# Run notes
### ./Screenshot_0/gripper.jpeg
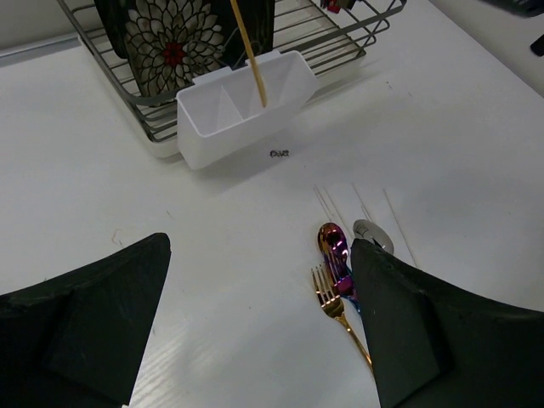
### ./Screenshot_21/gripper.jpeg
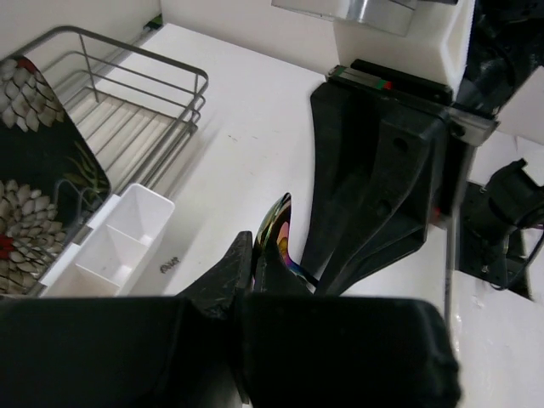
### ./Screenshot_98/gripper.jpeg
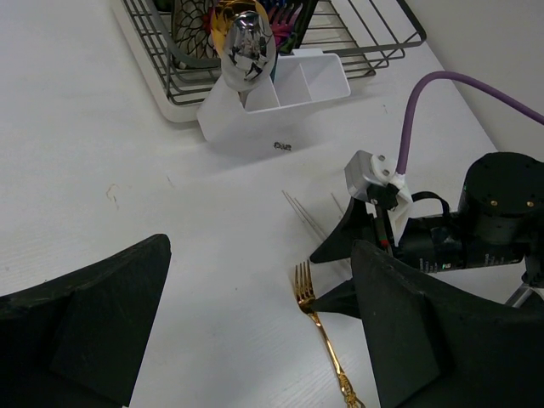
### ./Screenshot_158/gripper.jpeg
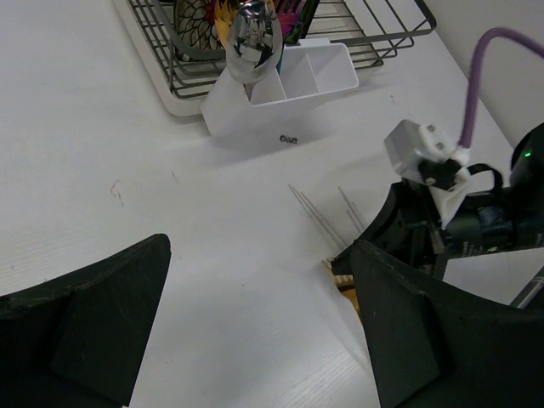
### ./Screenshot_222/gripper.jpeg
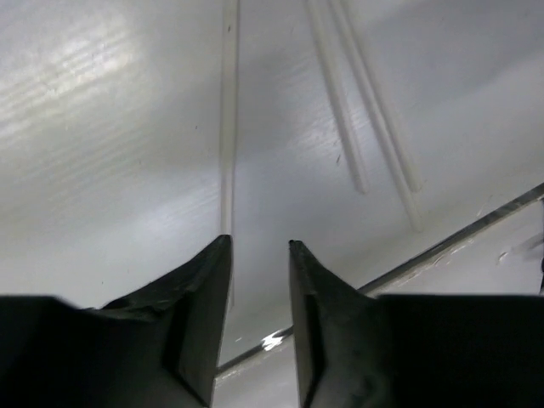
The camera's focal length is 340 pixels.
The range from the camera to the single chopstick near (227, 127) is 7.2 inches.
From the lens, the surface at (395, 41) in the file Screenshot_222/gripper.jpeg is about 7.5 inches away.
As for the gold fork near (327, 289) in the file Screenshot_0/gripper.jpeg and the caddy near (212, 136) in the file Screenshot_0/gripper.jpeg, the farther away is the gold fork.
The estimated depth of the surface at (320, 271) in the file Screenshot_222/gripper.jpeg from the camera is 4.0 inches.
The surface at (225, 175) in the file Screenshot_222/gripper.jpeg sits 7.7 inches from the camera.
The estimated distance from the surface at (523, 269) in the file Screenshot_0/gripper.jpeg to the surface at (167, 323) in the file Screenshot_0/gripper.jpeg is 19.0 inches.
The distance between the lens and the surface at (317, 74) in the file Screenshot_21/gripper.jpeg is 30.2 inches.
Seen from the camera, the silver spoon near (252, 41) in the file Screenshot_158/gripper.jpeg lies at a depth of 8.7 inches.
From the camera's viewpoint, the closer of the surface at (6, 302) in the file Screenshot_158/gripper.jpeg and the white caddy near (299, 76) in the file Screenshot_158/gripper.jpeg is the surface at (6, 302) in the file Screenshot_158/gripper.jpeg.
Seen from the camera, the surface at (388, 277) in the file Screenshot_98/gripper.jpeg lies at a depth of 4.0 inches.
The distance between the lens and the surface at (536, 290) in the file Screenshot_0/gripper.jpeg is 18.0 inches.
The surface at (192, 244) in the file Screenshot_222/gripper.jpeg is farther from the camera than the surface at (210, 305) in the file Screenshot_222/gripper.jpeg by 3.7 inches.
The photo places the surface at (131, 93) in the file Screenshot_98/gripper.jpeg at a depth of 16.2 inches.
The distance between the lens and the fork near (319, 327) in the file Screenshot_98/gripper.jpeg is 15.9 inches.
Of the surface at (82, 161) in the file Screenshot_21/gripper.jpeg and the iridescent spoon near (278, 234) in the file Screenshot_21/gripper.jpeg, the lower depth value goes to the iridescent spoon near (278, 234) in the file Screenshot_21/gripper.jpeg.
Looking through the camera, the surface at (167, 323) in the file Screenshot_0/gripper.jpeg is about 13.9 inches away.
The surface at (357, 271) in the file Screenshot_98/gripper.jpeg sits 5.4 inches from the camera.
